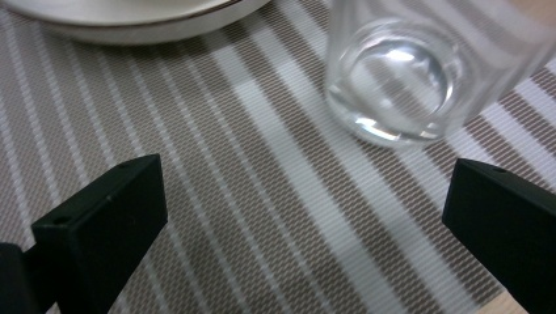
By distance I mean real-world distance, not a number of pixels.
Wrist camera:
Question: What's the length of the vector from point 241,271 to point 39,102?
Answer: 0.128 m

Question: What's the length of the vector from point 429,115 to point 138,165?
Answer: 0.121 m

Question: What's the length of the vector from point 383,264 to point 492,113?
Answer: 0.087 m

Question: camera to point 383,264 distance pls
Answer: 0.106 m

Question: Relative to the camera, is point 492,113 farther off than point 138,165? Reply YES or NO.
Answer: YES

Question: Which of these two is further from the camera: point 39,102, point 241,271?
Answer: point 39,102

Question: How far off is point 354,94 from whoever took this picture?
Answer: 0.134 m

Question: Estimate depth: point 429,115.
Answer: 0.129 m

